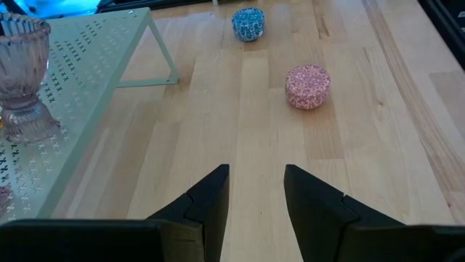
In the approach direction, what's the distance between the fingertips and the blue patterned candle holder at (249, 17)? -> 40.0 centimetres.
Along the hand's up/down axis, how far is the blue patterned candle holder from the gripper's pointing line? -> Move 11.0 centimetres up.
